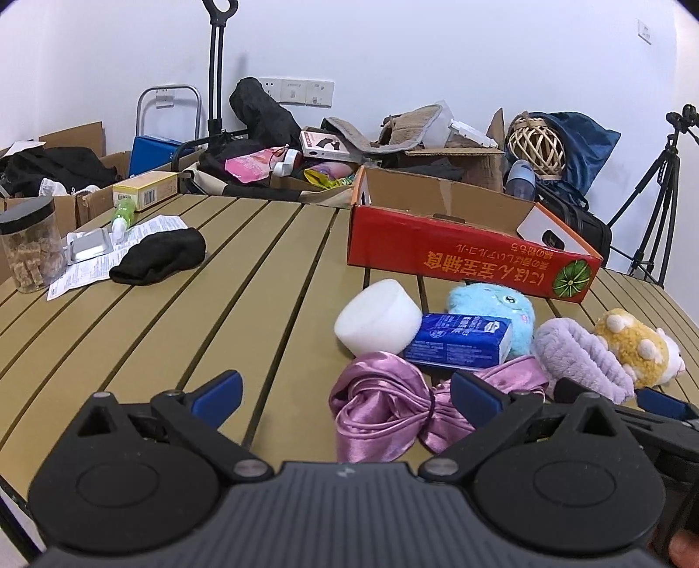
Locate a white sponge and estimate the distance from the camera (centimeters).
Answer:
[378, 321], 22.0 centimeters

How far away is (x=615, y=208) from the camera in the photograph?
98.1 cm

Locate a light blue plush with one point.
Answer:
(494,313)

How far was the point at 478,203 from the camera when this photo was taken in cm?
53.2

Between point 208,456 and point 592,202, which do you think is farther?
point 592,202

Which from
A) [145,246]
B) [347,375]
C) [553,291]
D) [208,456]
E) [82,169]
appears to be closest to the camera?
[208,456]

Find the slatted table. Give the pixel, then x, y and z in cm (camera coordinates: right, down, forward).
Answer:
(271, 280), at (-7.8, -1.3, 32.9)

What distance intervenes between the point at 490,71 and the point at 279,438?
45.14 inches

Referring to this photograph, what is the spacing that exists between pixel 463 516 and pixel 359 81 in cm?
110.6

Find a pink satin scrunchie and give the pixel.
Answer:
(385, 413)

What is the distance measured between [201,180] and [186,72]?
649 mm

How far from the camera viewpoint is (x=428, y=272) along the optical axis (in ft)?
1.20

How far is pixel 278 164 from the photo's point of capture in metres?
0.60

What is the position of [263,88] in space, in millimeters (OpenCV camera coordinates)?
(-281, -685, 912)

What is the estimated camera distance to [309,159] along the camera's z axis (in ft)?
2.21

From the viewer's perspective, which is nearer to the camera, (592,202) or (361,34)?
(361,34)

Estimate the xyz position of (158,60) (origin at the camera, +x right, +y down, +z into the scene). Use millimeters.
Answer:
(-707, -870, 833)

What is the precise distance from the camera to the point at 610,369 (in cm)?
18.3

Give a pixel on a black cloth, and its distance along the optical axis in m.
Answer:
[160,256], 0.303 m

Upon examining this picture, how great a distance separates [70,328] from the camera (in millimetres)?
221

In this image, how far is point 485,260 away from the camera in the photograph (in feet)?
1.14

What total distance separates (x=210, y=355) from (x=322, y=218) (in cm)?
31.2

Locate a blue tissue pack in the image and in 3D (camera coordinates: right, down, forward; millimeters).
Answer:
(459, 341), at (77, 33, 215)
